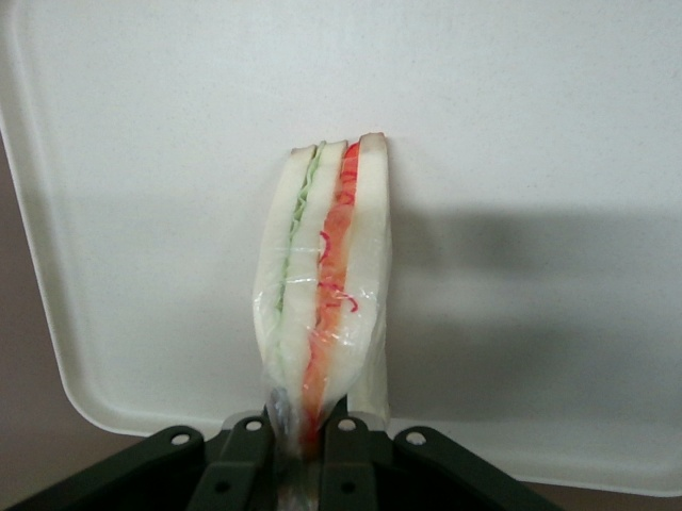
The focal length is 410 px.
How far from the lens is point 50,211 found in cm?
23.8

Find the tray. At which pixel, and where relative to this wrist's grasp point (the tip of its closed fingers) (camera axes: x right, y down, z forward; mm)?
(533, 161), offset (99, -98, 26)

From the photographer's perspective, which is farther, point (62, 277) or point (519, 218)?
point (62, 277)

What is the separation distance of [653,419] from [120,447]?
330 mm

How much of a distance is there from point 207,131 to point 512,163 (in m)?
0.150

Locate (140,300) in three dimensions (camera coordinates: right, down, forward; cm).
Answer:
(-12.2, 2.4, 24.6)

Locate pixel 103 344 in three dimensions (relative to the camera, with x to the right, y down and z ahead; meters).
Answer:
(-0.152, 0.053, 0.260)

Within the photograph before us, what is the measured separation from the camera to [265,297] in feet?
0.475

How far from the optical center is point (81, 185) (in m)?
0.230

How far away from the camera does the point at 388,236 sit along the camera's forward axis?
0.161 m

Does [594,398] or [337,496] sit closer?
[337,496]

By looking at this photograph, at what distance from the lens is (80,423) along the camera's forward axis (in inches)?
11.25

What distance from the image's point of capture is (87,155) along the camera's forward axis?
22.4 cm

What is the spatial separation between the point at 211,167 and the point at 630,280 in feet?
0.708

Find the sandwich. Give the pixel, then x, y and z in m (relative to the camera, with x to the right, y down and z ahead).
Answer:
[325, 276], at (-0.006, 0.005, 0.146)

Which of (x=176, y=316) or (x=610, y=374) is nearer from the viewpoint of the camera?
(x=610, y=374)

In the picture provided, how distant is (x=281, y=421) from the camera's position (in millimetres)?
126

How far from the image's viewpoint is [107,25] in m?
0.202

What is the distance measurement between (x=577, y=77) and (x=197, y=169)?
0.184m
